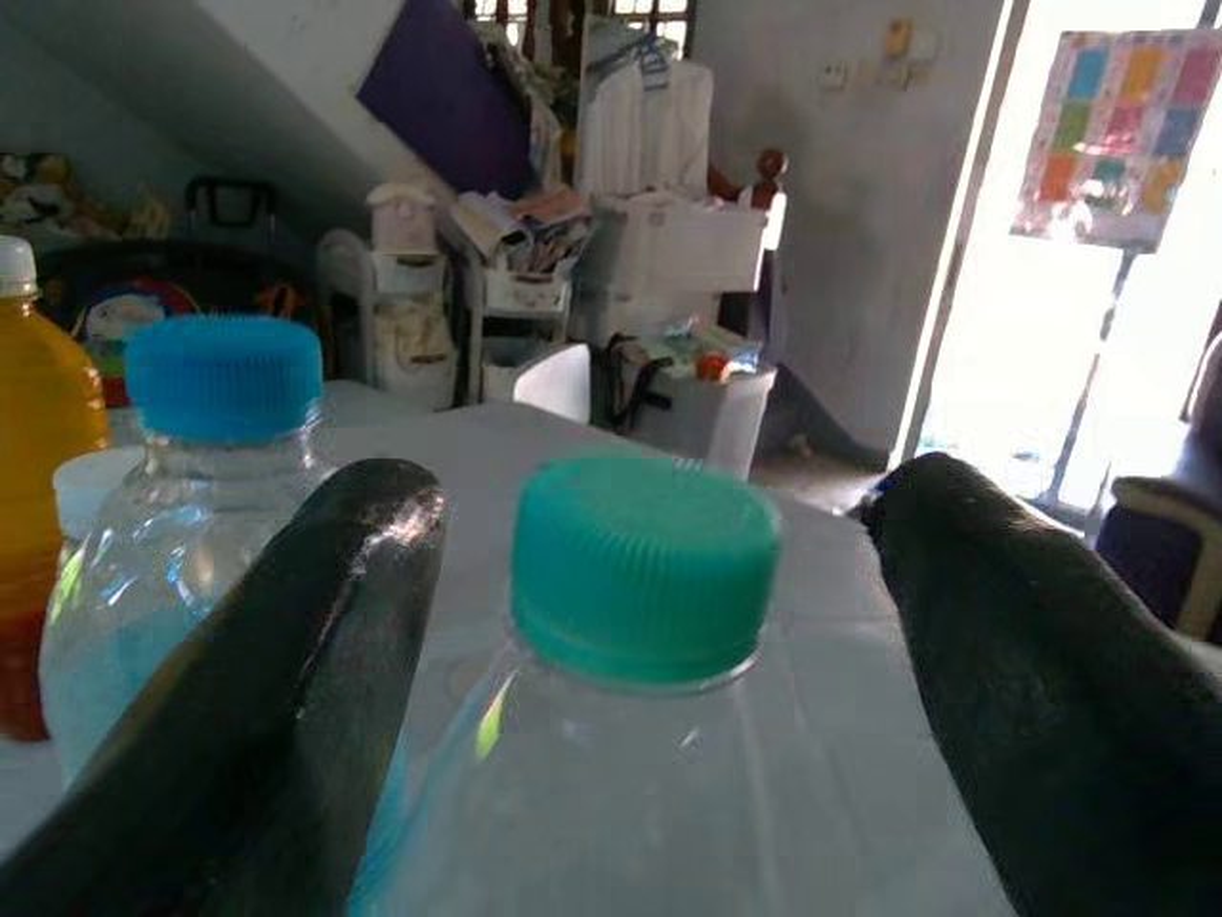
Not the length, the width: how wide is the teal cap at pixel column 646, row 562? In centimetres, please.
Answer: The teal cap at pixel column 646, row 562: about 3.0 cm.
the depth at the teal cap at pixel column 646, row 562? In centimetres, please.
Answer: 7.9 cm, roughly.
